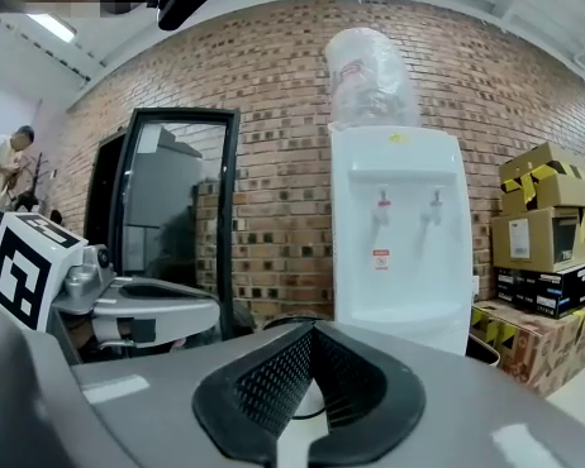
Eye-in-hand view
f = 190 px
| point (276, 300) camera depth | 80.3cm |
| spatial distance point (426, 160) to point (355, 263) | 26.5cm |
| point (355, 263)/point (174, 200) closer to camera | point (355, 263) |
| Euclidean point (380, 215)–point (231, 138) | 50.2cm |
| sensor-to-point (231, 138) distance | 56.0cm |
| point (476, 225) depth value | 63.9cm |
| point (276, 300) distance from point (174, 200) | 55.3cm |
